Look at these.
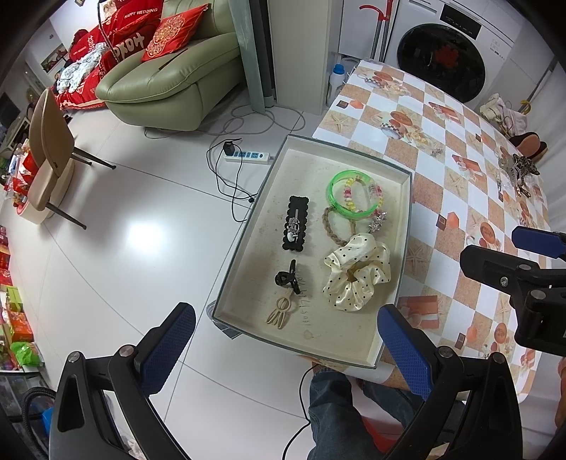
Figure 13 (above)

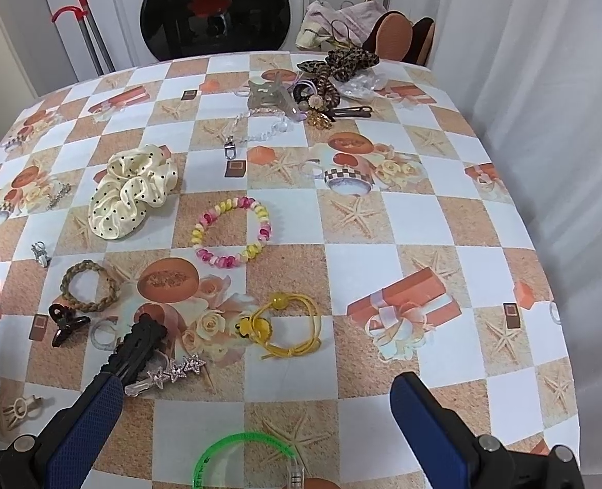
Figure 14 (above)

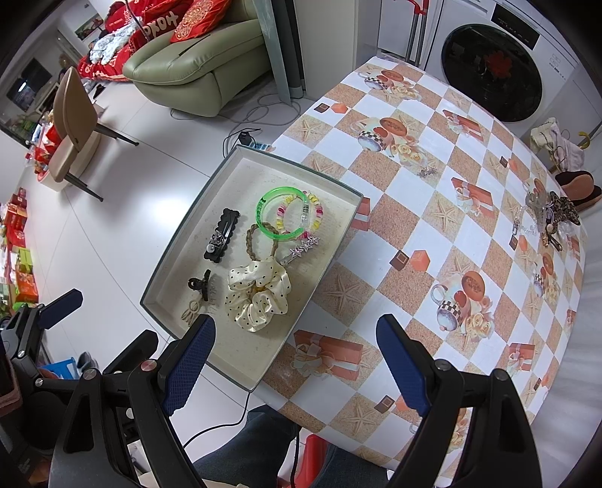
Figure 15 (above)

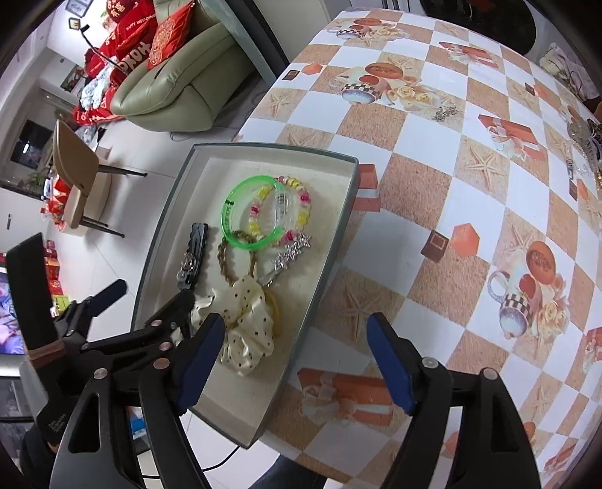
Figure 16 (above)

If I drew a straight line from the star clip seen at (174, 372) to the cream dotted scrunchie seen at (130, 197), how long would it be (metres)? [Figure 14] Roughly 0.157 metres in a straight line.
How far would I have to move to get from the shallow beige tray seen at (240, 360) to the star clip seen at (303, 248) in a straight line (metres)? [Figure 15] The distance is about 0.176 metres.
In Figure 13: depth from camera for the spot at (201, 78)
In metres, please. The depth is 0.665 metres.
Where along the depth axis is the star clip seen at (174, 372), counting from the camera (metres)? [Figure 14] It's about 0.196 metres away.
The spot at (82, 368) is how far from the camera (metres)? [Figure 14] Estimated at 0.194 metres.
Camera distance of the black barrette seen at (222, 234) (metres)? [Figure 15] Maybe 0.320 metres.
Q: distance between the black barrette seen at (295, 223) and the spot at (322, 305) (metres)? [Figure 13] The distance is about 0.115 metres.
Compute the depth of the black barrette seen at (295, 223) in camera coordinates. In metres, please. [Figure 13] I'd estimate 0.294 metres.
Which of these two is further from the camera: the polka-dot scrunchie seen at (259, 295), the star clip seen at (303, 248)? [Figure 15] The star clip is the farther one.
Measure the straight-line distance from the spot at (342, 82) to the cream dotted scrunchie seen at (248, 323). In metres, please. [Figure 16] I get 0.304 metres.
